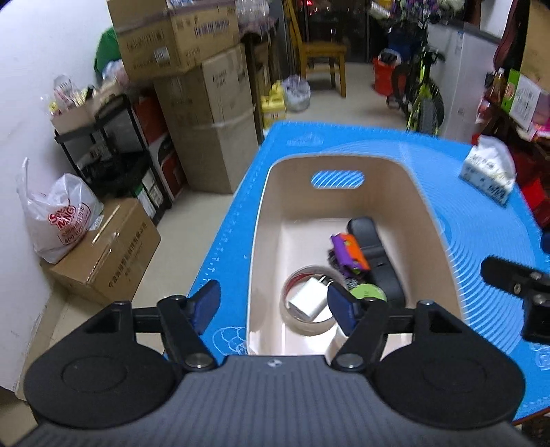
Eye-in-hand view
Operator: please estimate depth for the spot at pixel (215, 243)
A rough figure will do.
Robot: 16 inches
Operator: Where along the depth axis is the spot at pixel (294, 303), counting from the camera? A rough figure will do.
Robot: 12 inches
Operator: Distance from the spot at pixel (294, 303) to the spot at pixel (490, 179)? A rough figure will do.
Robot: 19 inches
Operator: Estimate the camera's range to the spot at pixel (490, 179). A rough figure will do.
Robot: 16 inches
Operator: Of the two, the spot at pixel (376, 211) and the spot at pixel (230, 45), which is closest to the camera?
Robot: the spot at pixel (376, 211)
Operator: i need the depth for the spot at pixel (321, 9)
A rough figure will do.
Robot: 85 inches
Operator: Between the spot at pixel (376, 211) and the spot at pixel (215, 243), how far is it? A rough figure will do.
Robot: 11 inches
